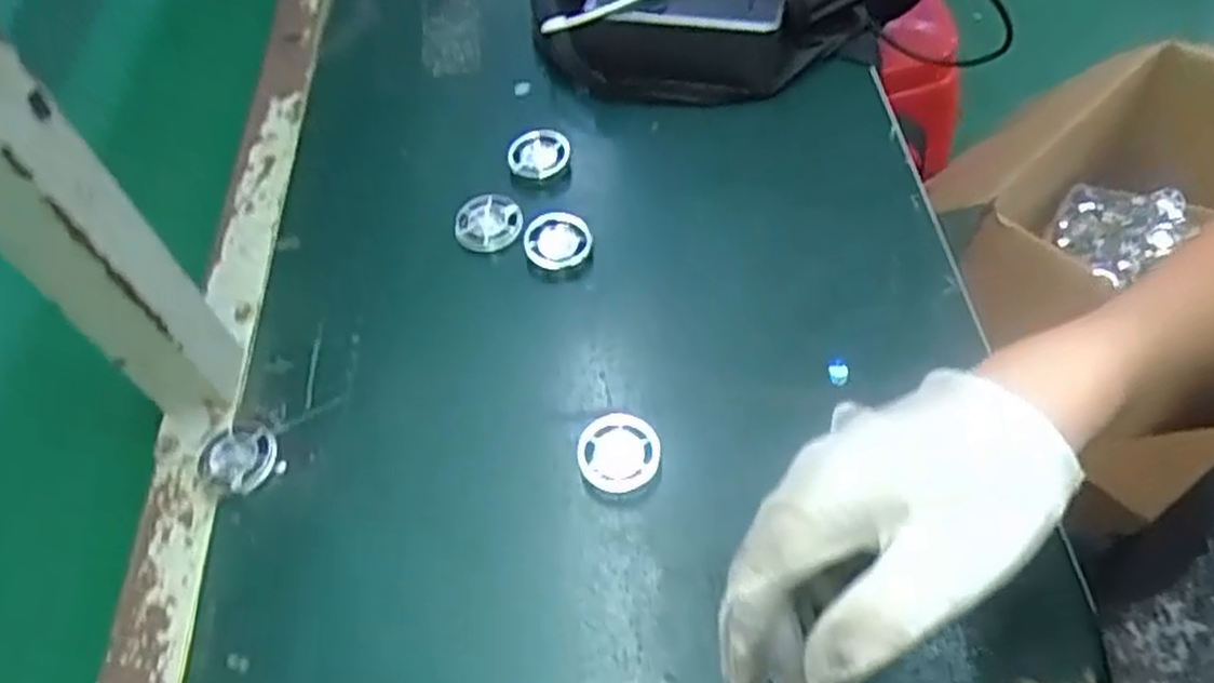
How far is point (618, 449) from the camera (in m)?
0.400
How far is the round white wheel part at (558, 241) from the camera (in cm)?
48.9
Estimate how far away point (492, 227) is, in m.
0.501
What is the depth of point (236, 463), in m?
0.414
